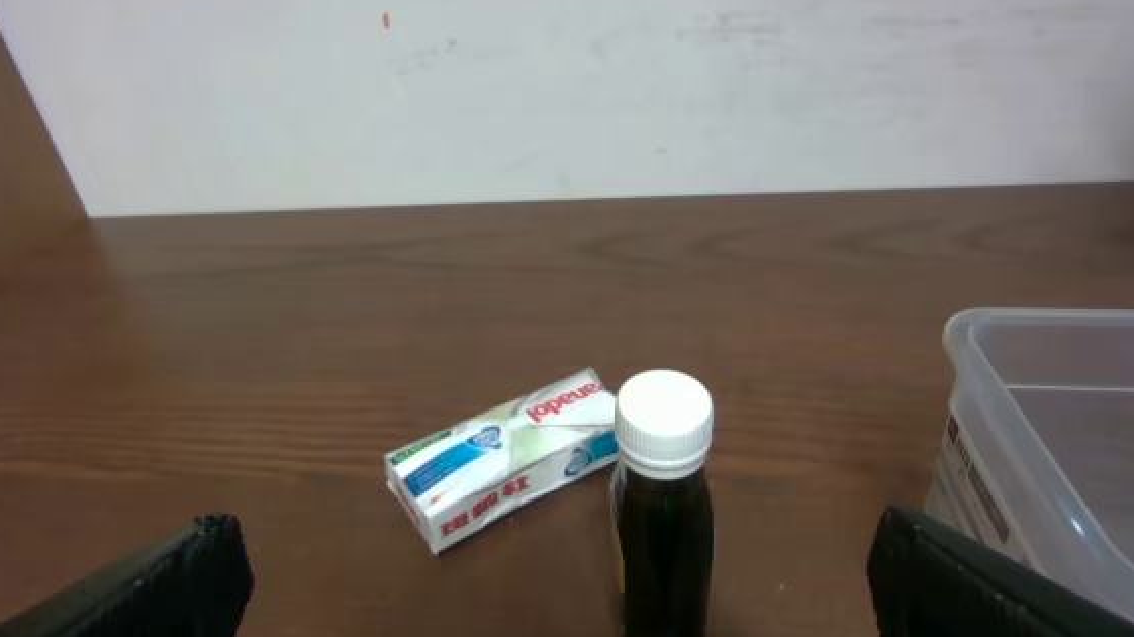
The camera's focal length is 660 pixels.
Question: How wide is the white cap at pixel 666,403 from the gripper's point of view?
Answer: 2.8 centimetres

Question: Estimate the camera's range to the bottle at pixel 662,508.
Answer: 20.0 centimetres

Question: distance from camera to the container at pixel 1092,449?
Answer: 26.6 centimetres

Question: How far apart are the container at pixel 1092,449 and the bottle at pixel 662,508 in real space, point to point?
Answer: 20.0 centimetres

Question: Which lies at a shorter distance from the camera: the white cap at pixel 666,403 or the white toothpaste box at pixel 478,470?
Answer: the white cap

